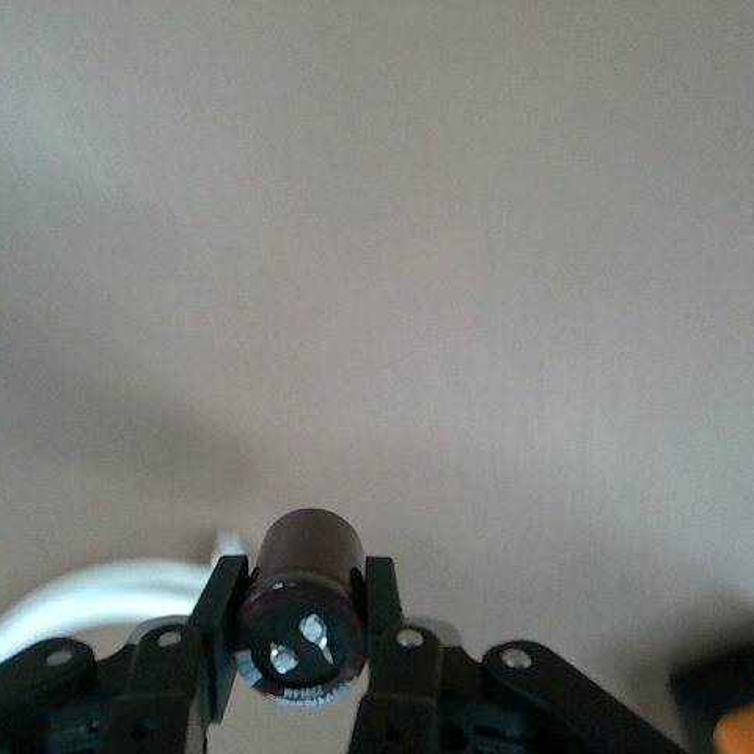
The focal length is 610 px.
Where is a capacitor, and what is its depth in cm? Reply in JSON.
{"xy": [300, 616], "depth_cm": 13.1}
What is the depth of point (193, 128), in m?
0.223
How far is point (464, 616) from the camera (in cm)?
25.0
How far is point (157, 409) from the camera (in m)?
0.232
